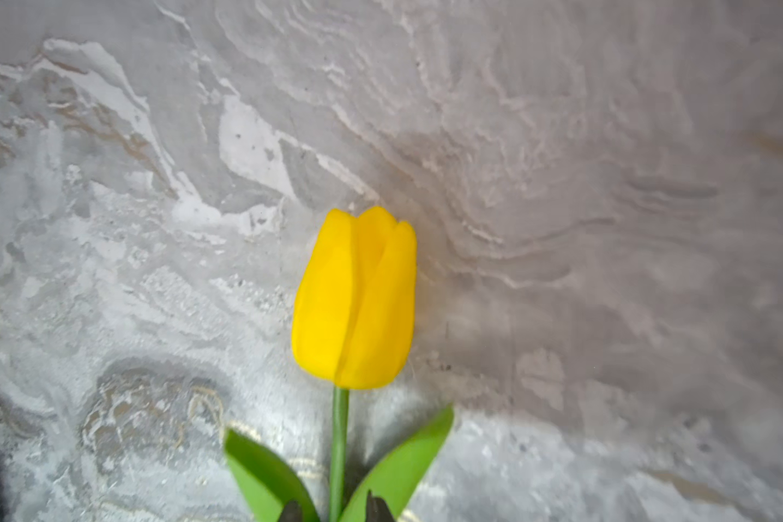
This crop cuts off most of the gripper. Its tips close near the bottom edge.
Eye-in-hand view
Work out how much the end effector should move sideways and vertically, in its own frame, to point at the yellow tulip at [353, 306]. The alignment correction needed for the yellow tulip at [353, 306] in the end effector's frame is 3 mm right and 51 mm up.
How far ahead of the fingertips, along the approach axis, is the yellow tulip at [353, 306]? In the pointing direction, the distance still to close between the jaws and the yellow tulip at [353, 306] is 14 mm.
